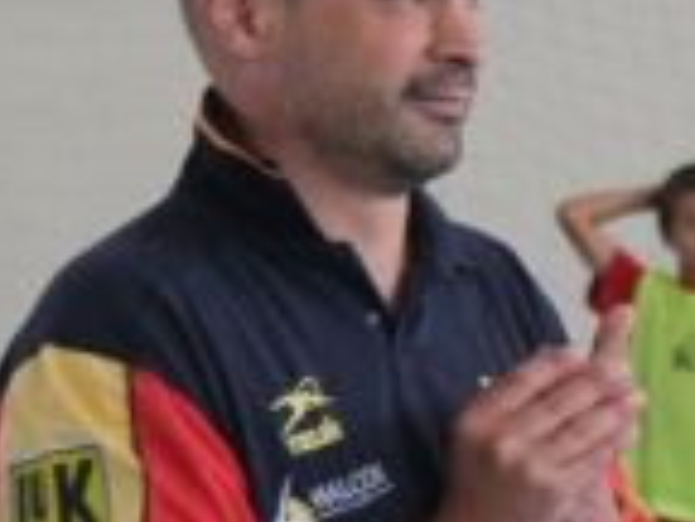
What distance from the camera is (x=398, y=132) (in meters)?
2.42

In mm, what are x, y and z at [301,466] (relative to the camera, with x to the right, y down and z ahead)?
(-29, 132, 2380)

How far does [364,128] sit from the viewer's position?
243 centimetres

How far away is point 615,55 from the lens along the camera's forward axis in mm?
12352

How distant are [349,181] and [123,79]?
34.1 feet

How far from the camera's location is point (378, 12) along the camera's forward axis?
241 cm

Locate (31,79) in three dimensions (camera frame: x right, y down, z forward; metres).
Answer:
(-1.09, -0.62, 12.89)

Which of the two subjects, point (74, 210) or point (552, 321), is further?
point (74, 210)

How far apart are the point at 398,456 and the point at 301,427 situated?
8cm

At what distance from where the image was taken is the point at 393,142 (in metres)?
2.42

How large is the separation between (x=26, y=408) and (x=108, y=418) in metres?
0.06

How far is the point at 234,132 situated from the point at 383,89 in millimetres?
129

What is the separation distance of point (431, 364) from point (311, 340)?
10 centimetres

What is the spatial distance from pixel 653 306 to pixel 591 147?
8.96ft

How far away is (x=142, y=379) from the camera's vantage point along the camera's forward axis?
2345 millimetres

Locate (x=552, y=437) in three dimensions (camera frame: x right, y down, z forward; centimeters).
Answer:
(13, 11, 233)

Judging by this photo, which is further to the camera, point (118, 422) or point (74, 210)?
point (74, 210)

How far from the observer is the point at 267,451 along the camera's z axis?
237 cm

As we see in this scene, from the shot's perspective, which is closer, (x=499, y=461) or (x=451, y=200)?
(x=499, y=461)

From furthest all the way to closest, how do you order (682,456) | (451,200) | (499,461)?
(451,200) > (682,456) > (499,461)

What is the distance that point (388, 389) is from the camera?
243 centimetres

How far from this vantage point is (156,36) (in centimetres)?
1280

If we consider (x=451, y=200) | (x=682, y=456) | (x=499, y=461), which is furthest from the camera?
(x=451, y=200)
